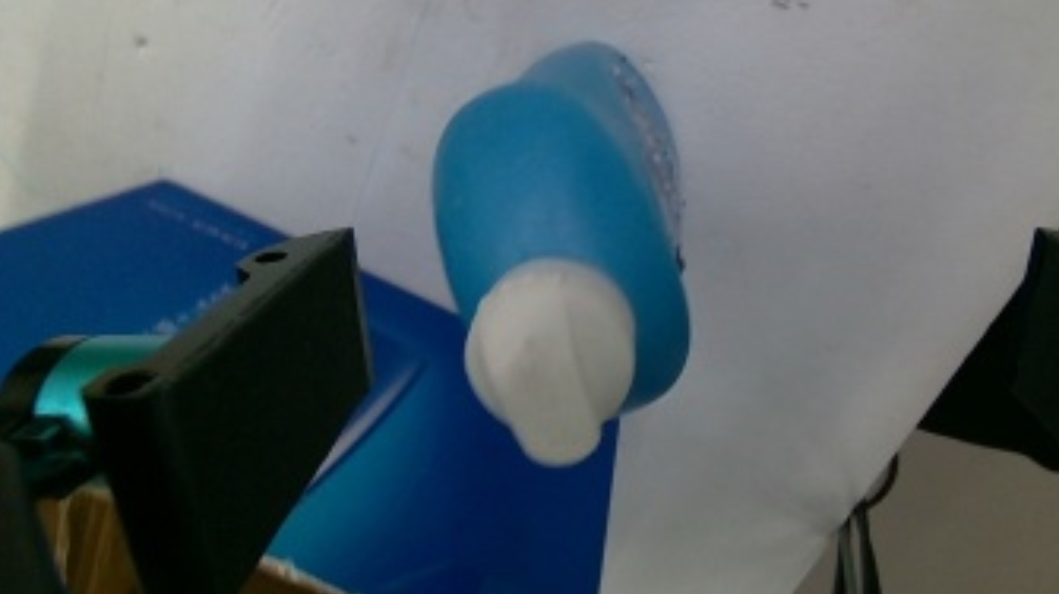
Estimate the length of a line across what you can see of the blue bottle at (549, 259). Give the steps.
True span: about 5.3 cm
Opposite edges: (451, 280), (676, 232)
Apparent span = sqrt((676 - 451)^2 + (280 - 232)^2) = 230 px
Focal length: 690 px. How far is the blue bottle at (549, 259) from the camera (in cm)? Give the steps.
Distance = focal length * true span / apparent span = 690 * 5.3 / 230 = 15.9 cm
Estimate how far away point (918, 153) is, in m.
0.309
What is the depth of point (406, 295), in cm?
34.2
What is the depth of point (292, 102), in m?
0.318
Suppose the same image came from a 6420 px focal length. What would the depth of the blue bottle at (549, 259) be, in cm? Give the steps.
Distance = focal length * true span / apparent span = 6420 * 5.3 / 230 = 147.9 cm
